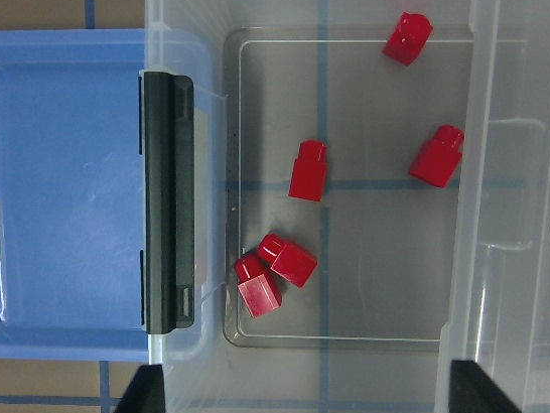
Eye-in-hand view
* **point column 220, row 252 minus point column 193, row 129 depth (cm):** 16
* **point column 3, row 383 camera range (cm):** 54
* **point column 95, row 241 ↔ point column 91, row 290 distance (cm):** 6
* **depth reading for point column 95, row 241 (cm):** 51
